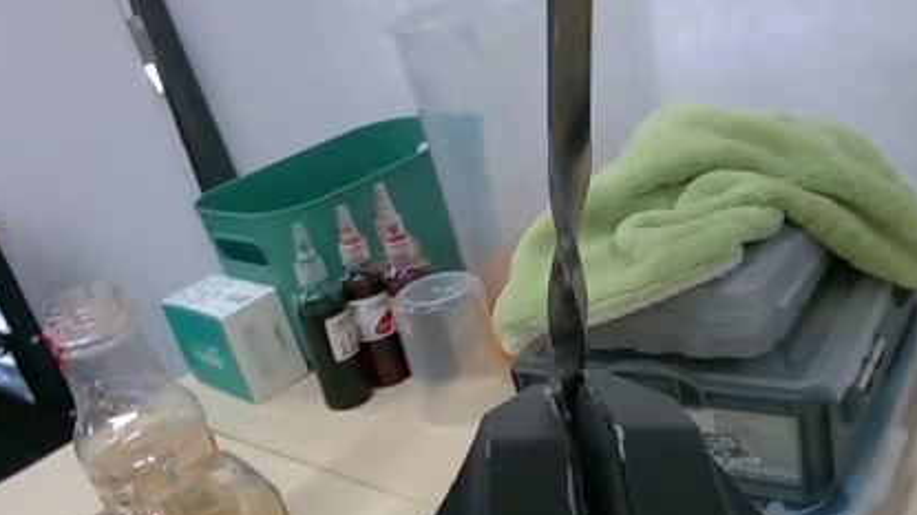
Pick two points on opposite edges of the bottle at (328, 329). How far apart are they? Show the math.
Actual size ~ 14.3 cm
Edges: (297, 223), (352, 407)
Size in pixels = sqrt((352 - 297)**2 + (407 - 223)**2) = 192 px
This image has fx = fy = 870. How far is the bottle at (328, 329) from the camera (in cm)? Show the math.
Depth = focal length * actual size / size in pixels = 870 * 14.3 / 192 = 64.8 cm
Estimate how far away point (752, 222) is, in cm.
38.0
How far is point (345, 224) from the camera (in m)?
0.65
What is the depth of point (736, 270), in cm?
38.4
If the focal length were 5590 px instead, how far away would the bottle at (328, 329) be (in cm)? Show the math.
Depth = focal length * actual size / size in pixels = 5590 * 14.3 / 192 = 416.3 cm
